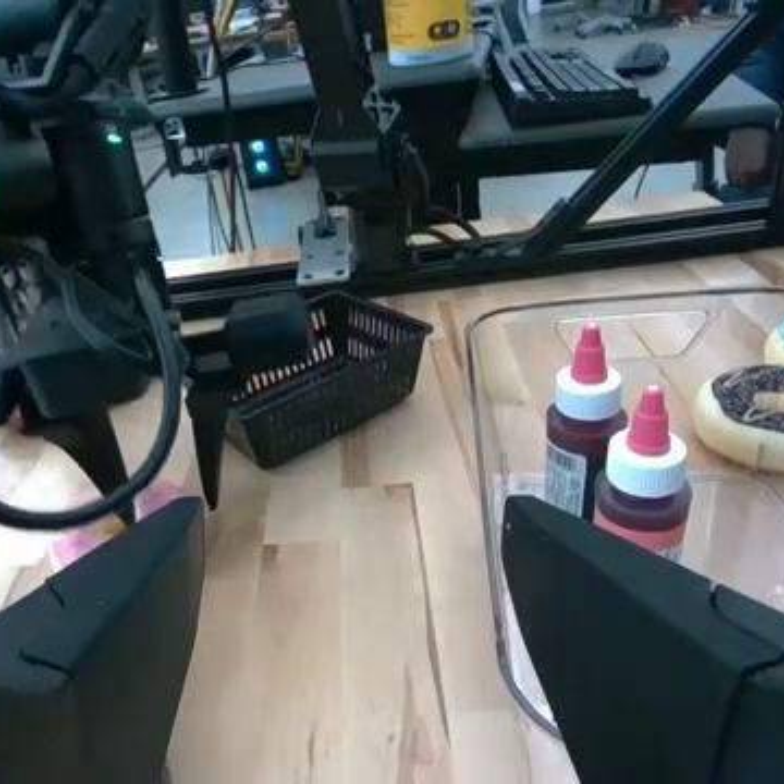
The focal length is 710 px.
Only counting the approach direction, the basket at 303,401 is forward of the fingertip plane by 32 cm.
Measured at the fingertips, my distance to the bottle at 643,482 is 19 cm.
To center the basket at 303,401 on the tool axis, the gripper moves 1 cm to the left and 10 cm down.
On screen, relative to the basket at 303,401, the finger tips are lower.
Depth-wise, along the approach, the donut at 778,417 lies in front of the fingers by 26 cm.
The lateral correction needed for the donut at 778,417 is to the right.
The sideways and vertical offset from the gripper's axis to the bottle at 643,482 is 12 cm to the right and 6 cm down.
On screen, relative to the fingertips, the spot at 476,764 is lower.
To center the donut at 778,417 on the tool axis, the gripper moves 25 cm to the right and 8 cm down.
